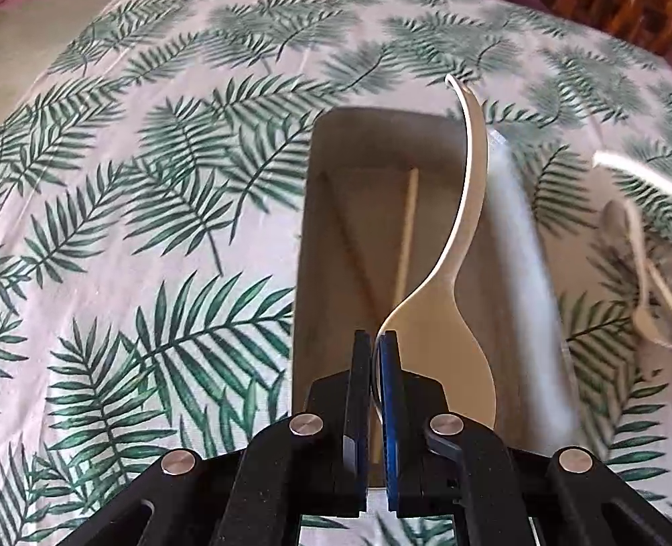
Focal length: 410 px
Prompt: distance between the spot at x=108, y=58 and the spot at x=57, y=359? Give it in centimetres. Answer in a sentence.
Response: The real-world distance between the spot at x=108, y=58 and the spot at x=57, y=359 is approximately 32.9 cm.

Prompt: Tell me the distance from the viewpoint to the spot at x=461, y=39. Give it in centimetres. Answer in a sentence.
Response: The camera is separated from the spot at x=461, y=39 by 41.5 cm.

Prompt: How far does the camera sit from the spot at x=239, y=5? Give it in centimetres. Answer in a sentence.
Response: As far as I can tell, the spot at x=239, y=5 is 42.1 cm from the camera.

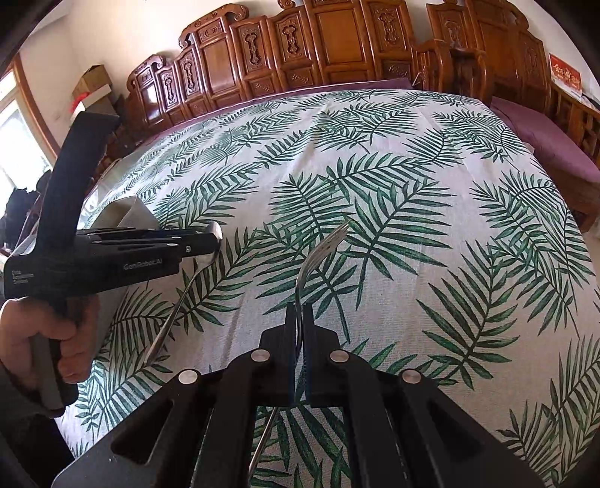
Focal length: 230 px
Prompt: distance between the spot at x=212, y=390 and the spot at x=231, y=195? Give it in centimetres. Answer in a sentence.
Response: The real-world distance between the spot at x=212, y=390 and the spot at x=231, y=195 is approximately 22.6 cm.

Prompt: Tell me the distance from the viewpoint to the spot at x=241, y=380. Give it in centimetres. Answer in a sentence.
Response: The camera is separated from the spot at x=241, y=380 by 6.6 cm.

Prompt: How far does the camera sit from the spot at x=165, y=106? Give it in centimetres. Answer in a sentence.
Response: As far as I can tell, the spot at x=165, y=106 is 122.2 cm from the camera.

